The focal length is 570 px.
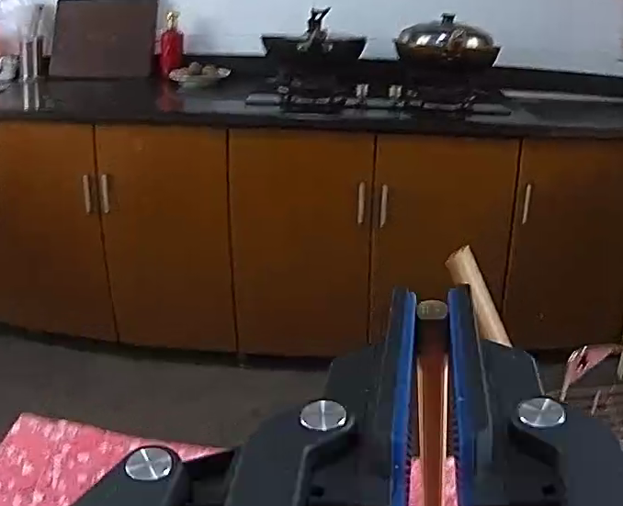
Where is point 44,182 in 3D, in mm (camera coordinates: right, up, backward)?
(-764, 167, -1475)

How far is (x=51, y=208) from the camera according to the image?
4.939 feet

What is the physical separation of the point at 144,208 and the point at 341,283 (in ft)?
1.86

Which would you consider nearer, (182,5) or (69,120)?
(69,120)

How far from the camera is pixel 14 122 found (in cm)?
141.5

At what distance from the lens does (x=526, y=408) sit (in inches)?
3.16

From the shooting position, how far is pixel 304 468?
0.249 ft

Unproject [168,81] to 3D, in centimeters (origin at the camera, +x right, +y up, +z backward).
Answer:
(-48.6, 54.0, -176.9)

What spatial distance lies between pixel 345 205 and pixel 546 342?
29.31 inches

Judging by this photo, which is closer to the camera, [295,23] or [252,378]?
[252,378]

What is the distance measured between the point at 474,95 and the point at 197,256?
0.92m

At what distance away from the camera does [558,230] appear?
1437 mm

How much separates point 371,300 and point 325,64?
659 millimetres

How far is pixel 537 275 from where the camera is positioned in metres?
1.50

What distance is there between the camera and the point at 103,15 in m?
1.77

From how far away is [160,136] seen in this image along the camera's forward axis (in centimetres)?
140.0

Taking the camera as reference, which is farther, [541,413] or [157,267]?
[157,267]
